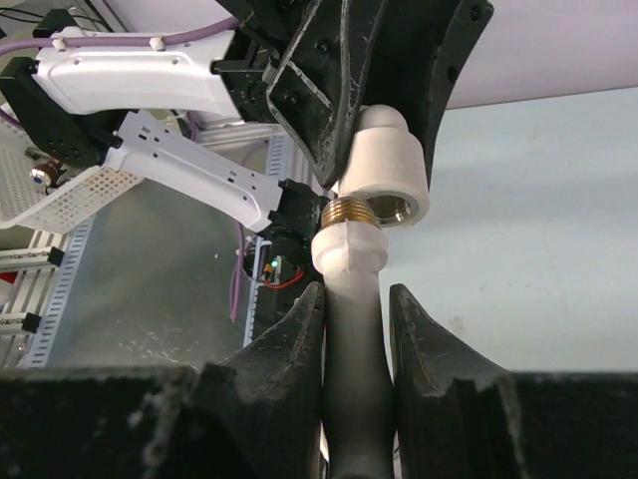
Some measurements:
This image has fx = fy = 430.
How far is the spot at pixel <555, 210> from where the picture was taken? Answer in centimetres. The depth is 61.1 centimetres.
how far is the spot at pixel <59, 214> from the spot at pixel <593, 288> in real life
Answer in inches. It's about 34.2 inches.
